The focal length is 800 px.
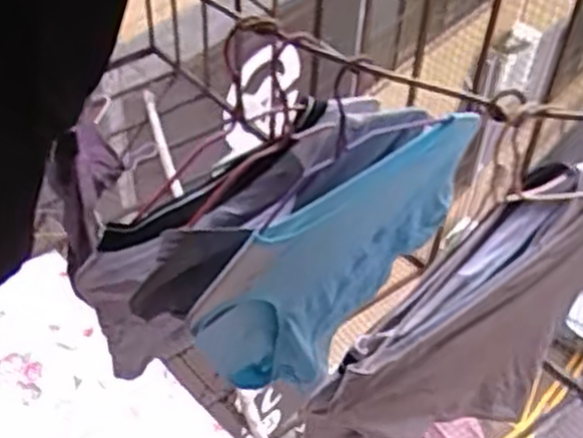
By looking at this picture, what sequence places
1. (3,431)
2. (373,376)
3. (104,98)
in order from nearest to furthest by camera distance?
(373,376) → (3,431) → (104,98)

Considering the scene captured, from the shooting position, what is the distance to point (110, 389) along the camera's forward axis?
3.750ft

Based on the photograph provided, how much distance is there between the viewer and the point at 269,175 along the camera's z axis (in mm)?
822

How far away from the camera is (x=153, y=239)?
77.1 centimetres

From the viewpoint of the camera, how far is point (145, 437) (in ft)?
3.60

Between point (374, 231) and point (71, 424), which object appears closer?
point (374, 231)

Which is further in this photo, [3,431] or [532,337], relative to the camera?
[3,431]

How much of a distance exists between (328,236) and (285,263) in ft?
0.20

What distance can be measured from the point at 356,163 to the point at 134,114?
781mm

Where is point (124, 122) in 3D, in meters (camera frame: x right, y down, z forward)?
(-0.307, -0.174, 1.488)

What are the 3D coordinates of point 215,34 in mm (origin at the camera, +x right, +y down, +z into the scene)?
(-129, -307, 1387)

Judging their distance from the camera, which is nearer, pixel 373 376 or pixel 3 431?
pixel 373 376

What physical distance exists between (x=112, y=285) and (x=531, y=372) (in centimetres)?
47.1

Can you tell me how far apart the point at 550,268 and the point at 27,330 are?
0.79m

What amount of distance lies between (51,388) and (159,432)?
0.18 m

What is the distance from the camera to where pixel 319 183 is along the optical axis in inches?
30.28

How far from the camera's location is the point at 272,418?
1.11m

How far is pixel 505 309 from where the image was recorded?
0.81 meters

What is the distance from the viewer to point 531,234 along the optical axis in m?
0.83

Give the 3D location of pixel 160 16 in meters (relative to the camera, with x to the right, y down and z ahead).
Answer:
(-0.240, -0.366, 1.507)

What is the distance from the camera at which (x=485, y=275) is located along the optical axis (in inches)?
32.22

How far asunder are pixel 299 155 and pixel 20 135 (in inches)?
15.06

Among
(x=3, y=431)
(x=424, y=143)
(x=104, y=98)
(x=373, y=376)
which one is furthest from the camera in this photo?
(x=104, y=98)
